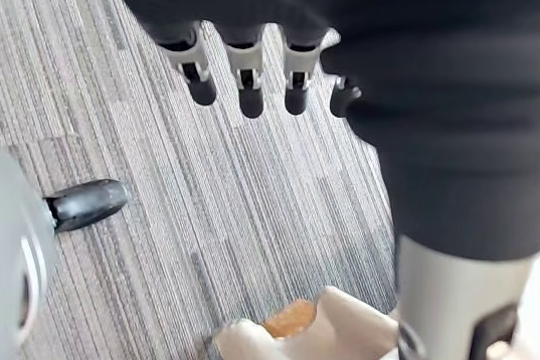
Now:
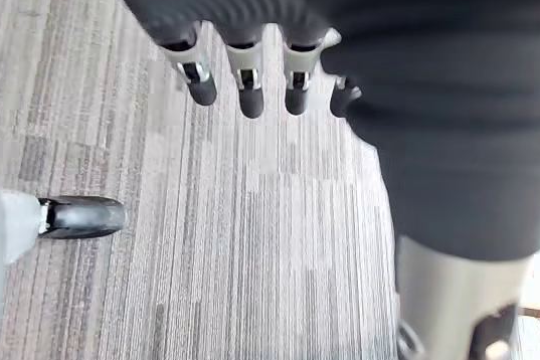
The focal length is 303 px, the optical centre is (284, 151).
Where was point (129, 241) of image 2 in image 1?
[139, 210]
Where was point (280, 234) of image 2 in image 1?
[282, 158]
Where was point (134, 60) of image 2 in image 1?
[61, 36]
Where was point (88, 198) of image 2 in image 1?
[82, 185]
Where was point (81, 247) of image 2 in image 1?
[98, 230]
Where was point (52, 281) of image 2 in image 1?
[86, 266]
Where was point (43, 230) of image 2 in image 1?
[54, 227]
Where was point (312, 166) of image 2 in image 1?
hidden
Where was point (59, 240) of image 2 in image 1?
[75, 231]
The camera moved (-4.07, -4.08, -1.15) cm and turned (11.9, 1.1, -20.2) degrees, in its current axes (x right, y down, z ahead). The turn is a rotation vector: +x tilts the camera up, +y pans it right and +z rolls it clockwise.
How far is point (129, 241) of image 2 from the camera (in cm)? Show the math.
Same point in image 1: (139, 210)
Lens distortion: small
Corrected for the turn = (139, 210) rotated by (-11.9, -1.1, 20.2) degrees = (102, 219)
Shift in x = 102 - 129 = -27 px
Pixels from centre = 102 - 284 = -182 px
Depth = (focal length × move right - pixels from centre × move ahead) / shift = (303 × (-4.07) - (-182) × (-1.15)) / (-27) = (-1233.21 - 209.3) / (-27) = -1442.51 / (-27) = 53.4 cm
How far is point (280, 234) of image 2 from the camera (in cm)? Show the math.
Same point in image 1: (282, 158)
Lens distortion: small
Corrected for the turn = (282, 158) rotated by (-11.9, -1.1, 20.2) degrees = (263, 219)
Shift in x = 263 - 280 = -17 px
Pixels from centre = 263 - 284 = -21 px
Depth = (focal length × move right - pixels from centre × move ahead) / shift = (303 × (-4.07) - (-21) × (-1.15)) / (-17) = (-1233.21 - 24.15) / (-17) = -1257.36 / (-17) = 74.0 cm
